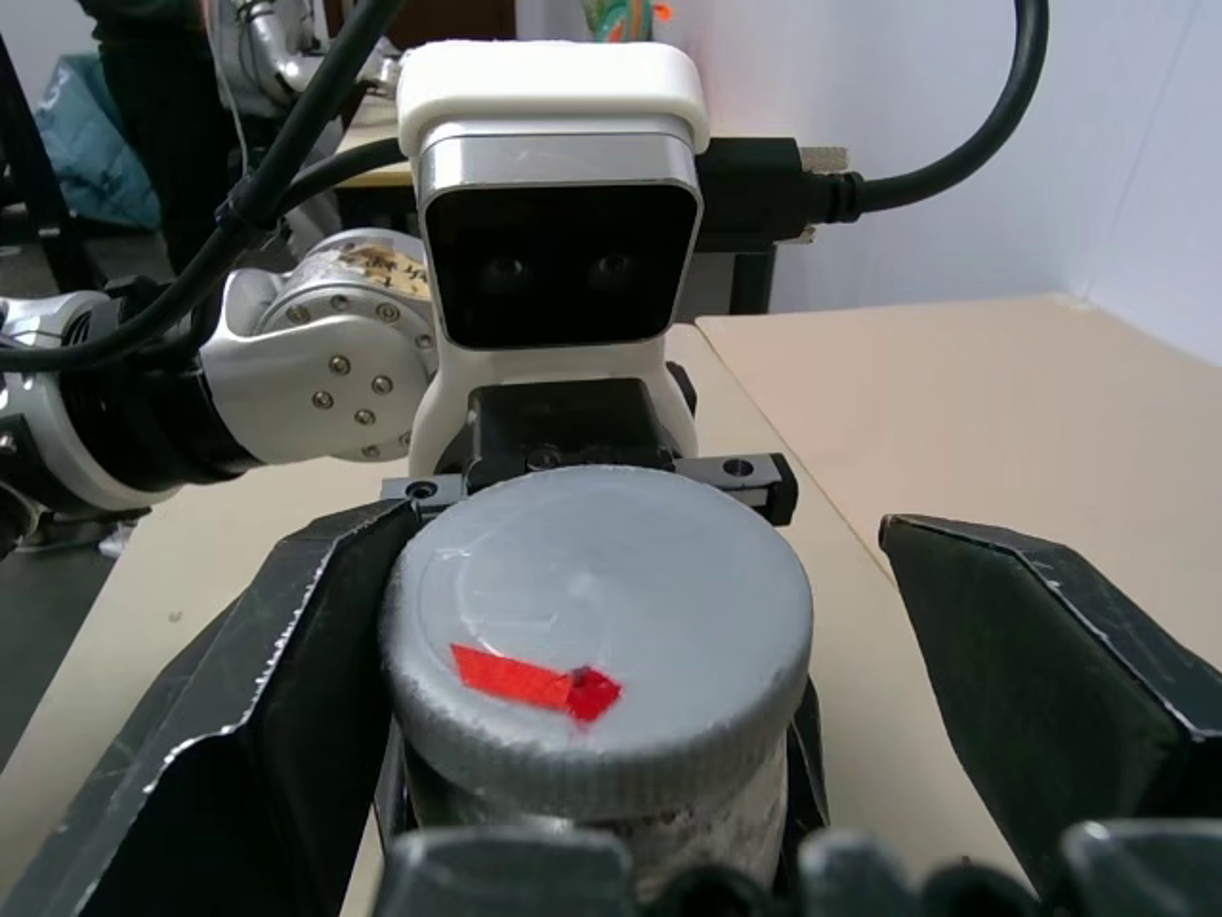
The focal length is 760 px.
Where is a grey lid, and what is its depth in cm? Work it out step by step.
Pixel: (602, 640)
Opposite edges: (382, 642), (808, 642)
Span in pixels = 808 - 382 = 426 px
Actual span: about 4.1 cm
Depth = focal length * actual span / span in pixels = 760 * 4.1 / 426 = 7.3 cm
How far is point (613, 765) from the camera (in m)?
0.062
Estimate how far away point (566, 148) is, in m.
0.104
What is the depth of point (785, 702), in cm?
7.0
